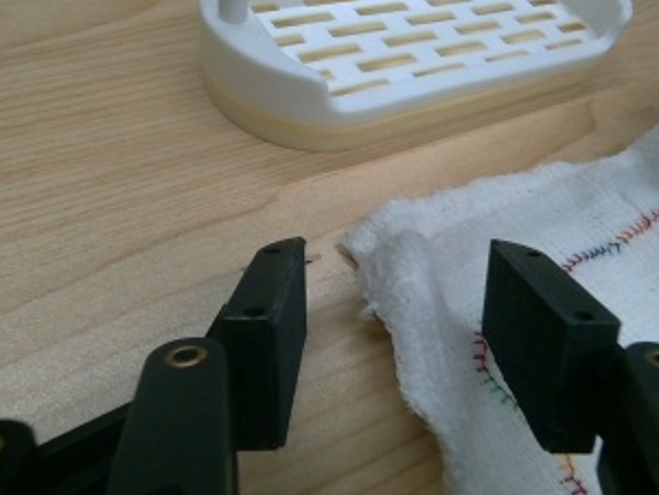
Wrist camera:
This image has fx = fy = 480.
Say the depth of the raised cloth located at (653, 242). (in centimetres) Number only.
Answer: 13.3
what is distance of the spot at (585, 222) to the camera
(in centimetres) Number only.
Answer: 13.4
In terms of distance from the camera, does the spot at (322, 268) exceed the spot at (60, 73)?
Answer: nope
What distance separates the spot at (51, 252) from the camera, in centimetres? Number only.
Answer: 11.1
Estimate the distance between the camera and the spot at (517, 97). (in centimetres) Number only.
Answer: 17.0
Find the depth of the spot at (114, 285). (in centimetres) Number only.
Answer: 10.9
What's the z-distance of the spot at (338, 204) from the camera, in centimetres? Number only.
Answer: 13.3
